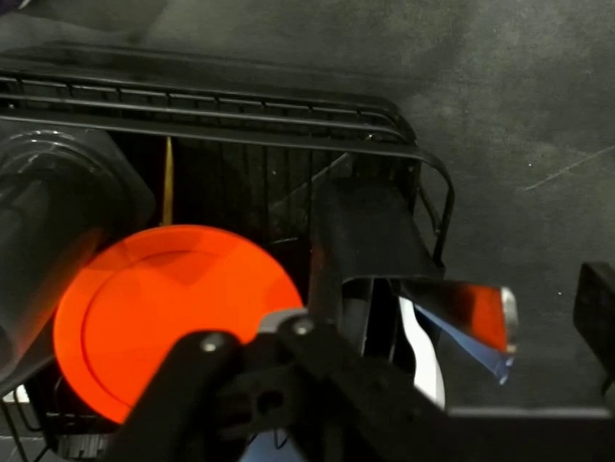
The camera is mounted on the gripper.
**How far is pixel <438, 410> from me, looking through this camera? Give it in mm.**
around 86 millimetres

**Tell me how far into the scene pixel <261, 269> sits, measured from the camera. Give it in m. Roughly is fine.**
around 0.36 metres

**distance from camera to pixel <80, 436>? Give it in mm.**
around 453 millimetres

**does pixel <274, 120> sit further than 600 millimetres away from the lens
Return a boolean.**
false

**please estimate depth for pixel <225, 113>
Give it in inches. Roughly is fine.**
around 11 inches

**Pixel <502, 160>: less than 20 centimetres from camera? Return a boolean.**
false

